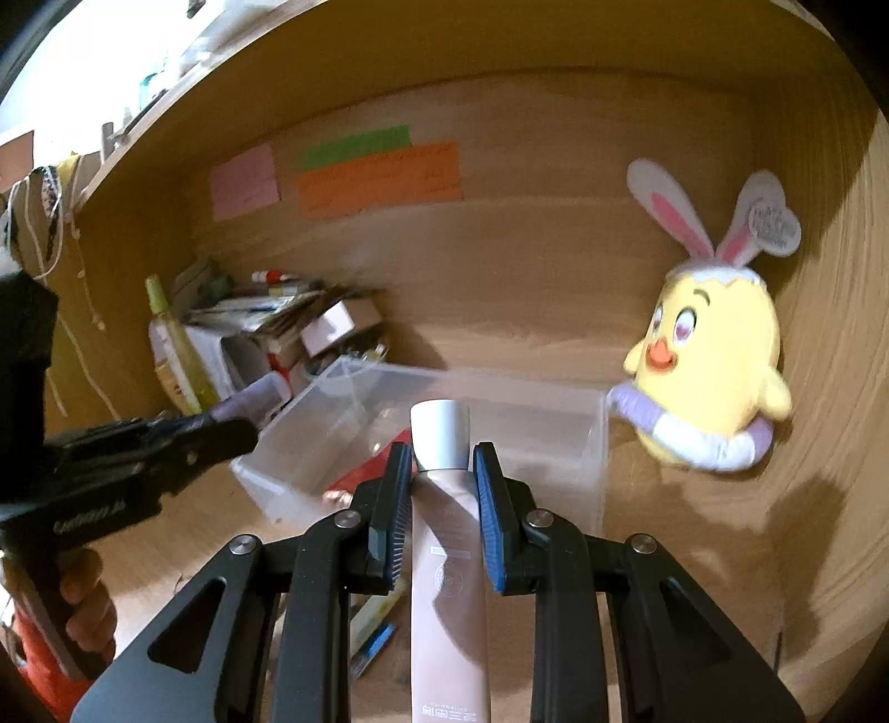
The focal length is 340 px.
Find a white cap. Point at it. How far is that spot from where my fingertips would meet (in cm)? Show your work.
Where the fingertips would meet: pixel (442, 462), depth ~ 12.9 cm
White cap: pixel (439, 422), depth ~ 11.8 cm
Forward = object depth - fingertip depth = 11.8 - 12.9 = -1.1 cm
Right of the fingertips ~ -0.1 cm
Down from the fingertips ~ -1.7 cm
Total distance = sqrt(forward**2 + right**2 + down**2) = sqrt((-1.1)**2 + (-0.1)**2 + (-1.7)**2) = 2.0 cm
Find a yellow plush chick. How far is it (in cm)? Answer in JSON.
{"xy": [708, 387], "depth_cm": 19.2}
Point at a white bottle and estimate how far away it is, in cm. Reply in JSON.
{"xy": [449, 626], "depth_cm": 8.8}
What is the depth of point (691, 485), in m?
0.24
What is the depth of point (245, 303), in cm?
35.8
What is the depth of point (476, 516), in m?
0.10
